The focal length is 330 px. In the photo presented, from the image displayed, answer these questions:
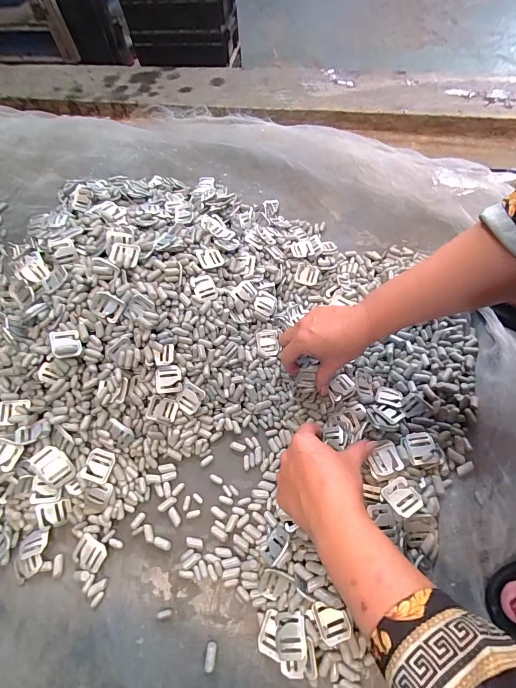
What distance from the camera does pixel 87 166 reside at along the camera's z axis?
0.65 meters

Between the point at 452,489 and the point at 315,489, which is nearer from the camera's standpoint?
the point at 315,489

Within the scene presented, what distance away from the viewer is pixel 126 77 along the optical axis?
102.3 cm

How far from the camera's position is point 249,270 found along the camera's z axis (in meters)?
0.48

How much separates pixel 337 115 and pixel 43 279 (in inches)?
35.25

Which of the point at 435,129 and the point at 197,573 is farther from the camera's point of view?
the point at 435,129

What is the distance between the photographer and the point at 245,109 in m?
0.97

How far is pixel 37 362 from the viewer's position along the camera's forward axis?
37.5cm

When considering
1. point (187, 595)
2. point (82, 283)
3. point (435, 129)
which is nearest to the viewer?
point (187, 595)

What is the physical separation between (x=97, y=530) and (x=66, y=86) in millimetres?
1233

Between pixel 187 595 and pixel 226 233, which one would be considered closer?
pixel 187 595

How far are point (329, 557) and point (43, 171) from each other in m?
0.81

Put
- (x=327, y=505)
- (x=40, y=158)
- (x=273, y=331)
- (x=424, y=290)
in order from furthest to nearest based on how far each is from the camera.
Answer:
1. (x=40, y=158)
2. (x=273, y=331)
3. (x=424, y=290)
4. (x=327, y=505)

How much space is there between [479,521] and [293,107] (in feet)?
3.49

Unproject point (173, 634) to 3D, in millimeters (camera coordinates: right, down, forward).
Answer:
(-84, 291, 330)

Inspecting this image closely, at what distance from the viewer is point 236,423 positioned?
0.42m

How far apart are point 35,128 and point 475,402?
3.021 feet

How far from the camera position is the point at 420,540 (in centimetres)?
34.1

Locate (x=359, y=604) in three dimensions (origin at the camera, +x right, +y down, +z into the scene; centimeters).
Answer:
(6.8, 17.5, 22.2)

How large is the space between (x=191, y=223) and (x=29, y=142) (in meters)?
0.44

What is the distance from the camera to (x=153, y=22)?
41.51 inches

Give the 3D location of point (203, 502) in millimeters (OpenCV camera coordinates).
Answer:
(-64, 187, 388)

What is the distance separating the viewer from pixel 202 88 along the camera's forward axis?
96.6 centimetres
